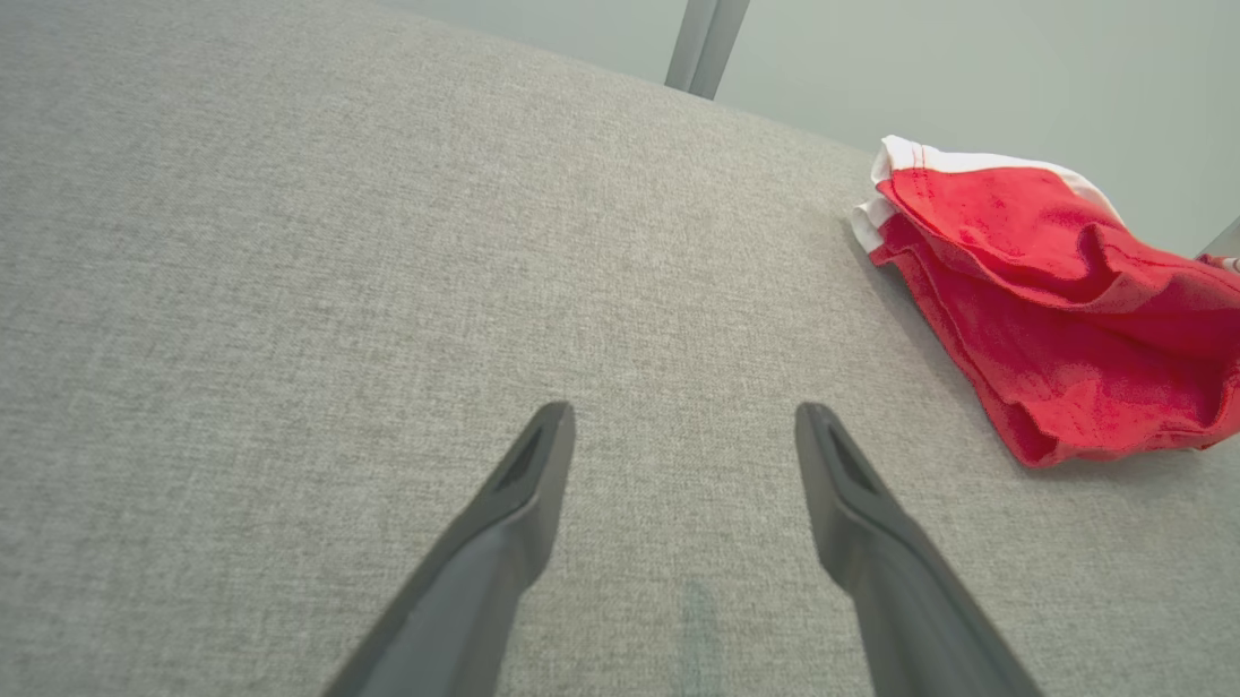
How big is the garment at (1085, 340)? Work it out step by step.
Actual span ≈ 17.3 cm
Opposite edges: (867, 201), (1232, 434)
Apparent span = √((1232 - 867)² + (434 - 201)²) = 433 px
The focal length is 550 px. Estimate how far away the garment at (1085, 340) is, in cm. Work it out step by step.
Depth = focal length × actual span / apparent span = 550 × 17.3 / 433 = 22.0 cm
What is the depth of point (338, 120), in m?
0.212
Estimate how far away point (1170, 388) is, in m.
0.220
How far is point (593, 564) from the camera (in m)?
0.135
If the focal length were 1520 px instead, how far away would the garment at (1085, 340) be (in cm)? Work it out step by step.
Depth = focal length × actual span / apparent span = 1520 × 17.3 / 433 = 60.7 cm
